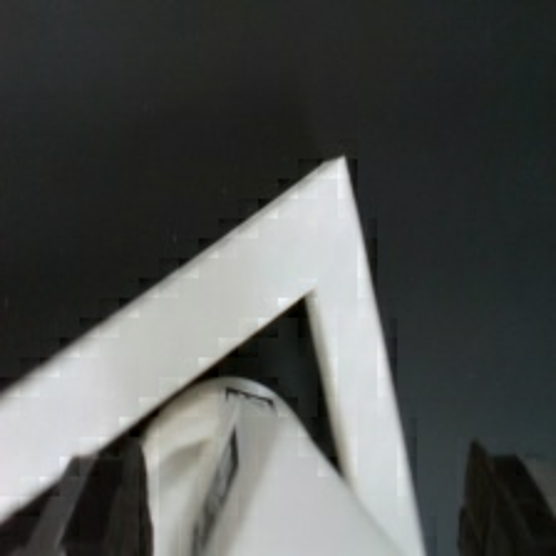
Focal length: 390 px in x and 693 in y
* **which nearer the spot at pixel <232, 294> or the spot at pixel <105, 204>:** The spot at pixel <232, 294>.
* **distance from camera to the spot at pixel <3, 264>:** 14.9 cm.
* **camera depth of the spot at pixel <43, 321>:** 15.2 cm.
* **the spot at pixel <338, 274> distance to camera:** 13.7 cm.
